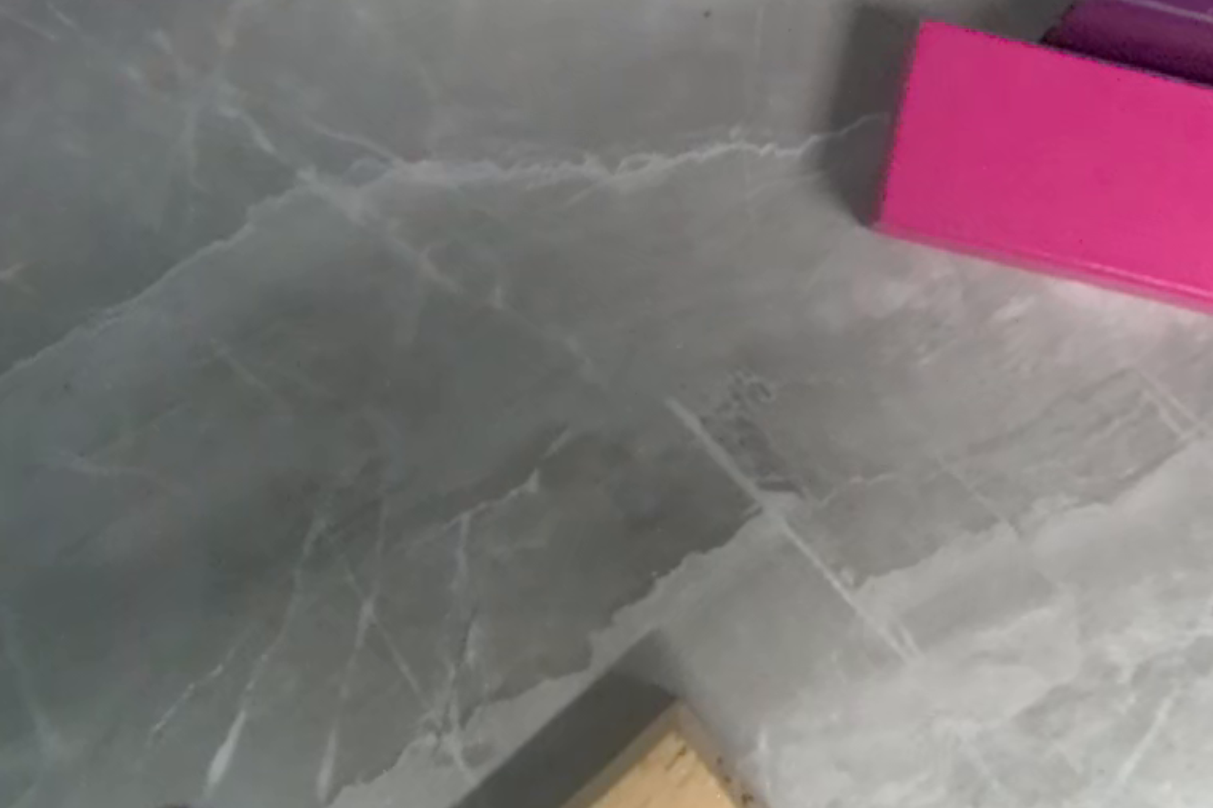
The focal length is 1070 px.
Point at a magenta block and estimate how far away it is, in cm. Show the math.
Pixel: (1086, 168)
Edges: (1080, 278), (1130, 68)
Size in pixels = √((1130 − 1080)² + (278 − 68)²) = 216 px
True size ≈ 3.0 cm
Depth = focal length × true size / size in pixels = 1070 × 3.0 / 216 = 14.9 cm
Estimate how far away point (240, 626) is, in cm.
16.5
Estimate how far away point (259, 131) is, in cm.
17.1
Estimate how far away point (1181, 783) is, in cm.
16.2
